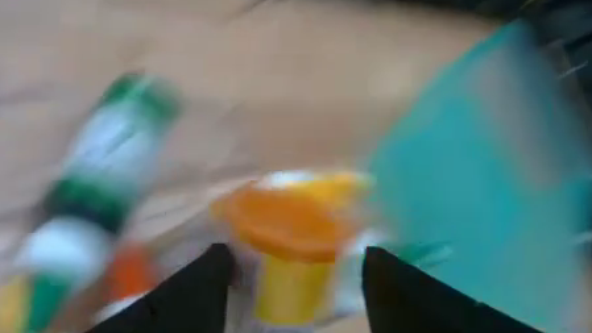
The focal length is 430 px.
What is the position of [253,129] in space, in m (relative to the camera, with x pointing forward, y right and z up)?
(0.276, -0.028, 0.024)

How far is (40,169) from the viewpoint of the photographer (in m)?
0.18

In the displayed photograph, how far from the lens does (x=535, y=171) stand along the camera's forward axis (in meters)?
0.52

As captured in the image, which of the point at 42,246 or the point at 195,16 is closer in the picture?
the point at 42,246

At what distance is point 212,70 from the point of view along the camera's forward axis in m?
0.27

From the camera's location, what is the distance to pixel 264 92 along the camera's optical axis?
29.3 centimetres

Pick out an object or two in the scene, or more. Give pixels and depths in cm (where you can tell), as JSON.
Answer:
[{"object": "green-capped bottle", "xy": [99, 165], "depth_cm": 16.3}, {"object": "orange-capped bottle", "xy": [289, 233]}]

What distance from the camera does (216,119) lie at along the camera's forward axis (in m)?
0.26

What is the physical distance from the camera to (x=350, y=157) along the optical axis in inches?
13.00

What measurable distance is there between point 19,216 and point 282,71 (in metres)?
0.20

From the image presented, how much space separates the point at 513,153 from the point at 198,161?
0.41m

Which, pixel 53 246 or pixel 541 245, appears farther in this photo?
pixel 541 245

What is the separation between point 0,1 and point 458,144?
15.65 inches

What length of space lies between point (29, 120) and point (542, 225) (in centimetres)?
52.2

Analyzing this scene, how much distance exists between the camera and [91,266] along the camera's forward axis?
0.15m

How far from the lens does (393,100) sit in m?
0.39

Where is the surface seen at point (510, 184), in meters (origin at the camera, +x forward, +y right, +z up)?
(0.493, 0.235, -0.021)

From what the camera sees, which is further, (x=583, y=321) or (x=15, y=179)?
(x=583, y=321)
